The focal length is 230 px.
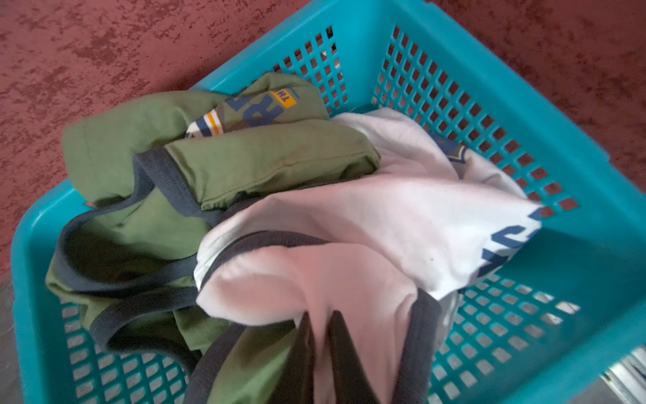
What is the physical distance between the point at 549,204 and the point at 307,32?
0.210 m

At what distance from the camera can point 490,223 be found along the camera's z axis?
0.139 m

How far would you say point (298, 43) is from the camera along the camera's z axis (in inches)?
7.54

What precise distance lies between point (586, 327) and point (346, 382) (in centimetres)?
13.3

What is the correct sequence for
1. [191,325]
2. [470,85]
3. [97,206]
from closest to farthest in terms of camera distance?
1. [470,85]
2. [97,206]
3. [191,325]

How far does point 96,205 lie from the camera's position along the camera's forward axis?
18.6cm

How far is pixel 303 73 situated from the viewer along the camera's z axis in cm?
21.3

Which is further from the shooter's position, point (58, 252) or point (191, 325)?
point (191, 325)

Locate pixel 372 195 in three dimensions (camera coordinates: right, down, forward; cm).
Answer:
(3.3, -0.1, 13.7)

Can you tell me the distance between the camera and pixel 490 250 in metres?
0.150

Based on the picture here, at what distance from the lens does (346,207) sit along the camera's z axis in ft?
0.453

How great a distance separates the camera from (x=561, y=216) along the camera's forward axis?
5.60 inches

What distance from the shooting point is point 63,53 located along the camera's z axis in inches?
7.45

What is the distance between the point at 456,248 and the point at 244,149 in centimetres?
15.2

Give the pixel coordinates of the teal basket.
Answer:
(594, 245)

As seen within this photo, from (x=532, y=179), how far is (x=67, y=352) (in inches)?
13.26

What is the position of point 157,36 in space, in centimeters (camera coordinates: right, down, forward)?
(-15.5, -14.4, 21.8)

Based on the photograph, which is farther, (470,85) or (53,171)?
(53,171)
